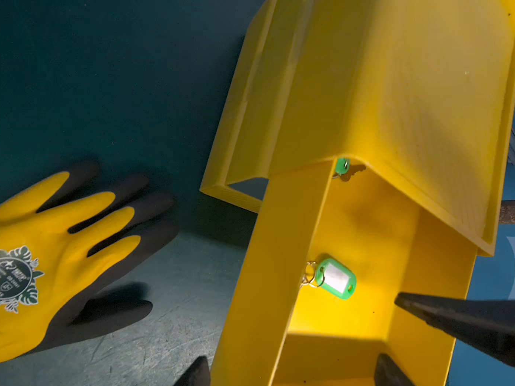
Prompt: Looking at the picture, what's the actual width of the green-tagged key at x=335, y=278 in millimeters? Leave out the unit.
Response: 22

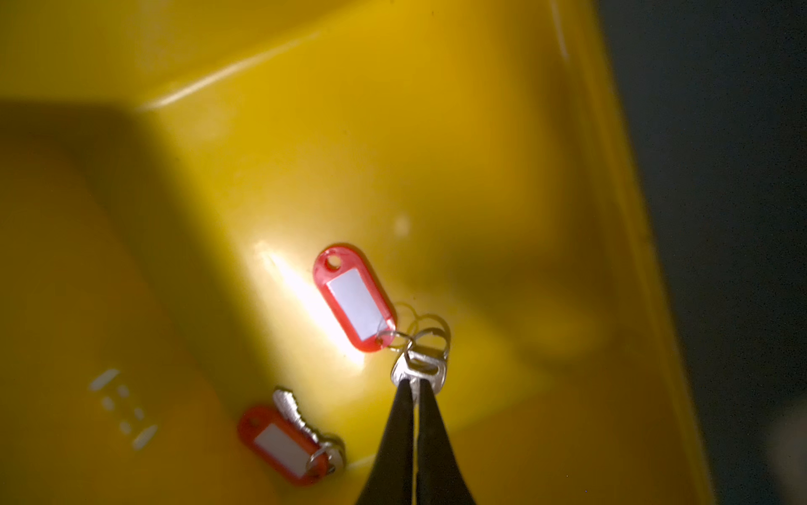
Prompt: Looking at the picture, what's the actual width of the white label at x=354, y=299 in millimeters? Leave out the unit.
Response: 13

